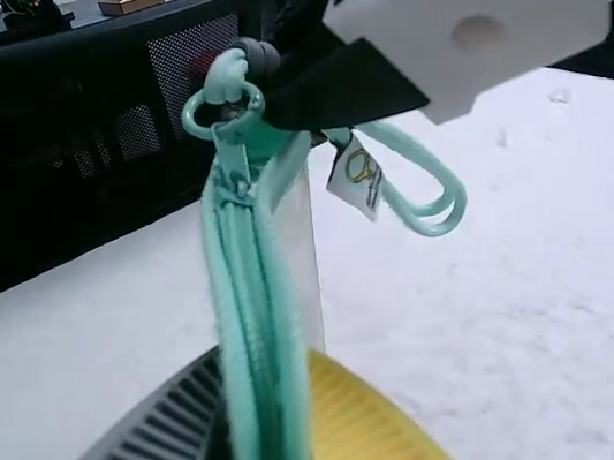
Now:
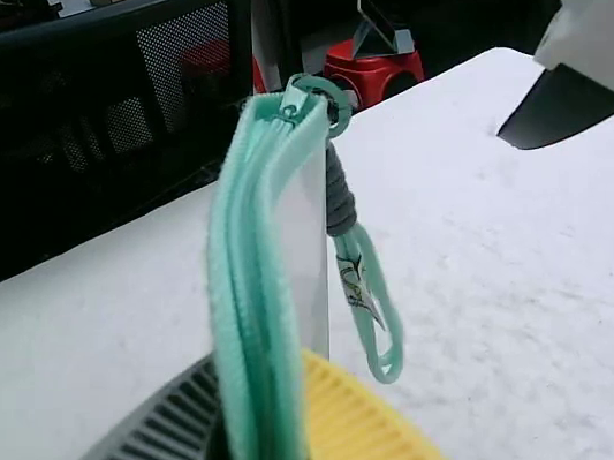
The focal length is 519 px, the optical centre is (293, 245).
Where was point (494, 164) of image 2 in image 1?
[504, 175]
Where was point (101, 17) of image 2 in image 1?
[112, 29]
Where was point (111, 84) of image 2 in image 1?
[122, 93]
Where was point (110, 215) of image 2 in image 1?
[118, 222]
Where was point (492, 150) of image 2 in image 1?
[501, 161]
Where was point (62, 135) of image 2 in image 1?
[73, 143]
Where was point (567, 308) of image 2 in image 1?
[578, 321]
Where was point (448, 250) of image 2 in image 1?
[458, 261]
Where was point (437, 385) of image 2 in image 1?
[446, 397]
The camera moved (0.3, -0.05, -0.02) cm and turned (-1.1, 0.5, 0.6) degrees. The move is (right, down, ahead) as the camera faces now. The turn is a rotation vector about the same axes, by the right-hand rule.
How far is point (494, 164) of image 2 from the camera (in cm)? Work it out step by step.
Same point in image 1: (504, 175)
Lens distortion: small
Without the rotation = (504, 175) rotated by (1.1, -0.5, -0.6) degrees = (499, 163)
Parallax in x = 499 - 494 = 5 px, too small to triangulate
Estimated depth ≈ 49.9 cm
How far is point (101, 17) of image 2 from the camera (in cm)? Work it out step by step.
Same point in image 1: (112, 29)
Lens distortion: small
Without the rotation = (112, 29) rotated by (1.1, -0.5, -0.6) degrees = (103, 18)
Parallax in x = 103 - 101 = 2 px, too small to triangulate
Estimated depth ≈ 48.2 cm
